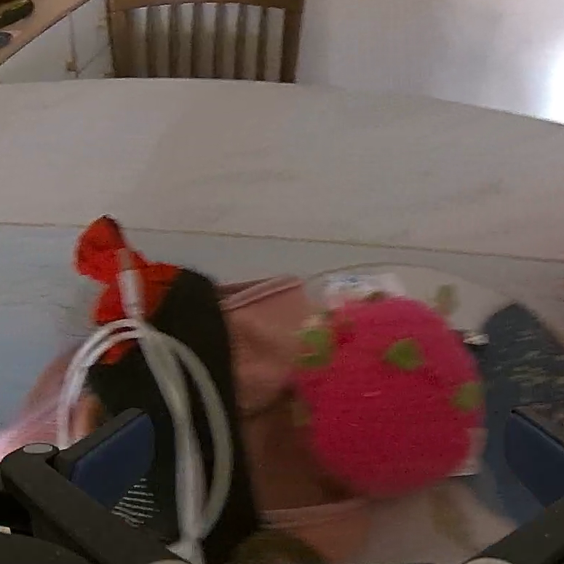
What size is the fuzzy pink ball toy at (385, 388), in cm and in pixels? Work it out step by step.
Physical size ≈ 9.5 cm
Edge pixels: (352, 302), (424, 485)
Size in the image = √((424 - 352)² + (485 - 302)²) = 197 px
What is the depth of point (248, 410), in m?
0.269
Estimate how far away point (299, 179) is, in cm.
49.1
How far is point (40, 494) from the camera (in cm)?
7.1
